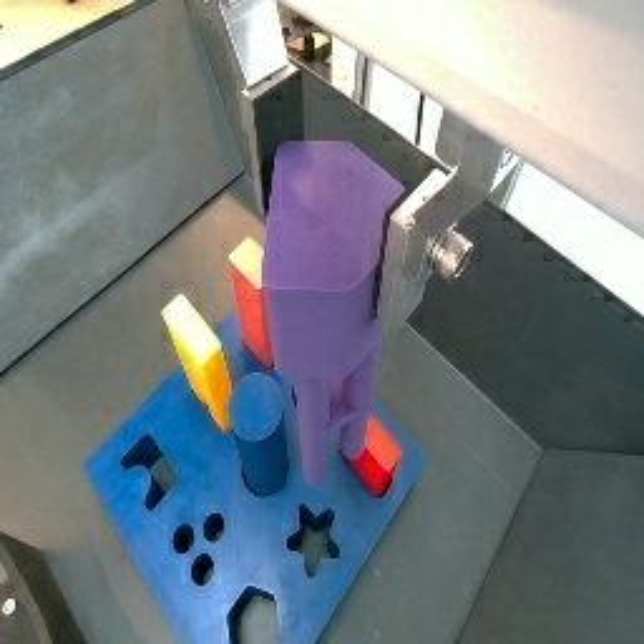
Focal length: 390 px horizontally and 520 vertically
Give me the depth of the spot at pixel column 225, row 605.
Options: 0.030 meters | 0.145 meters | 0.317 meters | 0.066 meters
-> 0.317 meters
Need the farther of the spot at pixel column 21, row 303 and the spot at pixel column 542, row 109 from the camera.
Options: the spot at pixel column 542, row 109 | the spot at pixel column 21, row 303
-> the spot at pixel column 21, row 303
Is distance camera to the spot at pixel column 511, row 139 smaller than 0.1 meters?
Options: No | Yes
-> Yes
